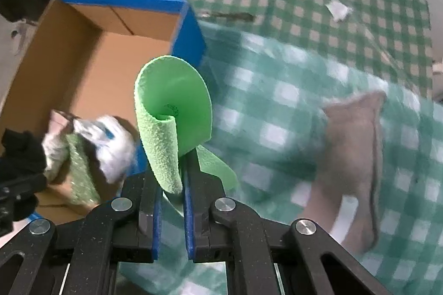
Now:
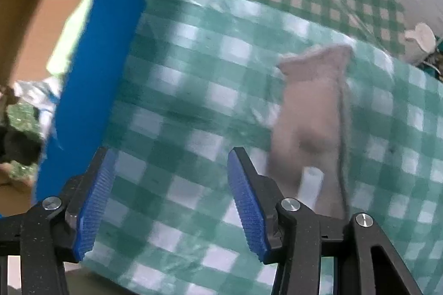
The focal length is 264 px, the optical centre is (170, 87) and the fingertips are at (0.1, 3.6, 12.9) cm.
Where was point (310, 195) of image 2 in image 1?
[346, 220]
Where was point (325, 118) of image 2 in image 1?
[361, 154]
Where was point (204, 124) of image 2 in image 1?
[258, 158]
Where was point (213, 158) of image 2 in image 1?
[264, 188]
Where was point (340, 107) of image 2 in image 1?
[374, 144]
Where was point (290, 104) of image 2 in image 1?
[332, 142]
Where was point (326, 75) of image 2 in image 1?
[364, 118]
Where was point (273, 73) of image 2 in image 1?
[318, 114]
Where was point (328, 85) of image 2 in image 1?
[365, 126]
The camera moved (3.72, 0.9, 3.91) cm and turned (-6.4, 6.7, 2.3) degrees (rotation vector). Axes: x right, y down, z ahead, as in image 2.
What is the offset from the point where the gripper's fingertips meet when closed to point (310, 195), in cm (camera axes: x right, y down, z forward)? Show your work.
In image 1: (346, 220)
Lens distortion: too large to triangulate
Estimated depth ≈ 20.3 cm
Right of the camera ≈ 12.9 cm
Down from the camera ≈ 9.9 cm
Offset = (right, down, depth) - fingertips = (12.9, 9.9, 20.3) - (0.1, 3.6, 12.9) = (12.8, 6.3, 7.4) cm
Between the fingers? no
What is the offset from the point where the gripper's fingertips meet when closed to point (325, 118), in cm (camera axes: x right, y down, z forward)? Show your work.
In image 1: (361, 154)
Lens distortion: too large to triangulate
Estimated depth ≈ 20.5 cm
Right of the camera ≈ 13.8 cm
Down from the camera ≈ 2.8 cm
Offset = (right, down, depth) - fingertips = (13.8, 2.8, 20.5) - (0.1, 3.6, 12.9) = (13.7, -0.8, 7.6) cm
Between the fingers? no
